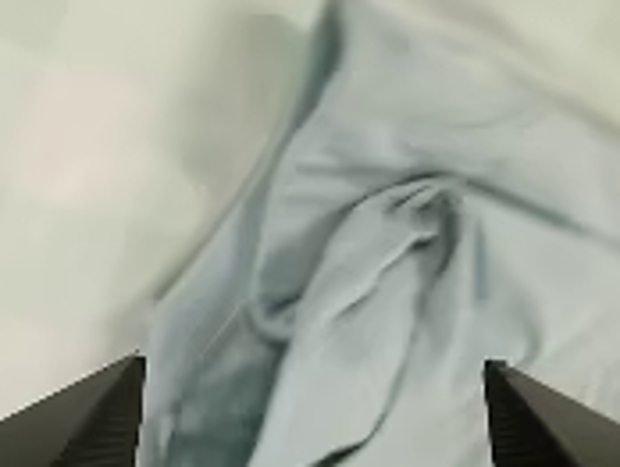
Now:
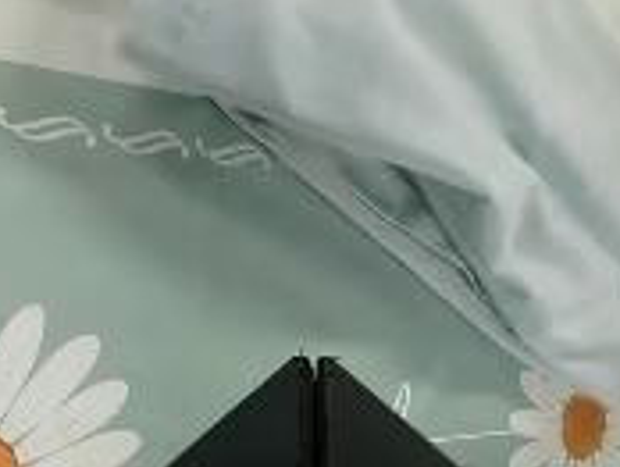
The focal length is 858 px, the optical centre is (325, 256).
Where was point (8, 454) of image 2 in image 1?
out of view
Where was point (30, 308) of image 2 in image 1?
out of view
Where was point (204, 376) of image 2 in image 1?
out of view
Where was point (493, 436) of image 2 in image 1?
out of view
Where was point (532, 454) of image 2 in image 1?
out of view
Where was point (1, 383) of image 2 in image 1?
out of view
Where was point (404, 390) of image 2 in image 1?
out of view
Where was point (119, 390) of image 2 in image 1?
out of view
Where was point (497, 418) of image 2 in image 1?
out of view
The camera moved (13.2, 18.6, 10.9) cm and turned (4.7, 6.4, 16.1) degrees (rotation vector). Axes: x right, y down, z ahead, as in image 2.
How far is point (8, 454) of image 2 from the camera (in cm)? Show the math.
Same point in image 1: out of view, so can't triangulate
Estimated depth ≈ 26.9 cm
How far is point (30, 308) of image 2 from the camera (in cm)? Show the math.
Same point in image 1: out of view, so can't triangulate
Estimated depth ≈ 27.2 cm
